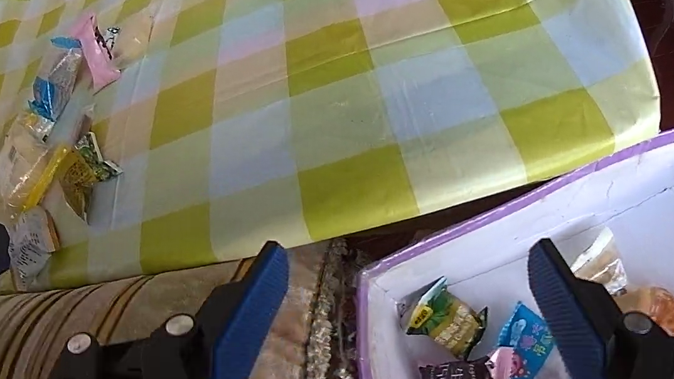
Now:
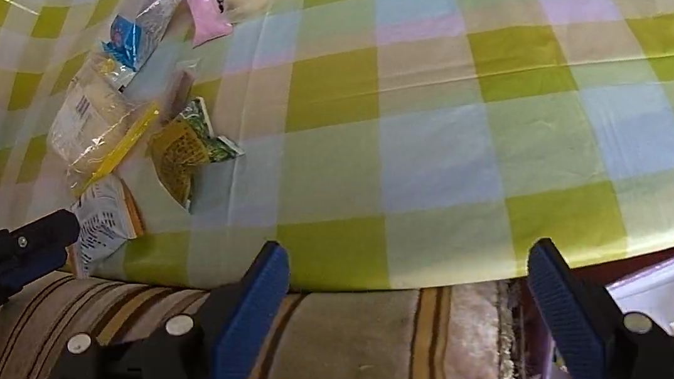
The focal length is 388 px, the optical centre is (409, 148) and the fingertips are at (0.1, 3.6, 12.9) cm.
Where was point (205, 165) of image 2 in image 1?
[96, 184]
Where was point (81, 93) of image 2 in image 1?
[11, 143]
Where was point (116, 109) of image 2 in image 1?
[36, 152]
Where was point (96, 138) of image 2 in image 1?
[23, 176]
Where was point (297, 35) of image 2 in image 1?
[162, 70]
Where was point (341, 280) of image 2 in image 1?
[180, 259]
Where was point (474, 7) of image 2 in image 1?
[296, 17]
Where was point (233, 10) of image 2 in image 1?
[118, 58]
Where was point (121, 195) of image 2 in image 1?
[45, 220]
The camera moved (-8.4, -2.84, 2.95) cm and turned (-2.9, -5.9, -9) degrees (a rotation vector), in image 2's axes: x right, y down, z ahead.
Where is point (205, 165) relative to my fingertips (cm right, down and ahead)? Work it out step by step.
Same point in image 1: (96, 184)
Lens distortion: too large to triangulate
Depth by eye: about 21.2 cm
Right of the camera: about -12.4 cm
Down from the camera: about 1.0 cm
From the fingertips = (right, down, depth) - fingertips = (-12.4, 1.0, 21.2) - (0.1, 3.6, 12.9) = (-12.5, -2.6, 8.3) cm
Between the fingers? no
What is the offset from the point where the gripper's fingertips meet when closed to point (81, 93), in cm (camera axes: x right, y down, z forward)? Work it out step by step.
Same point in image 1: (11, 143)
Lens distortion: too large to triangulate
Depth by eye: about 19.1 cm
Right of the camera: about -22.3 cm
Down from the camera: about -3.7 cm
From the fingertips = (right, down, depth) - fingertips = (-22.3, -3.7, 19.1) - (0.1, 3.6, 12.9) = (-22.4, -7.3, 6.2) cm
Between the fingers? no
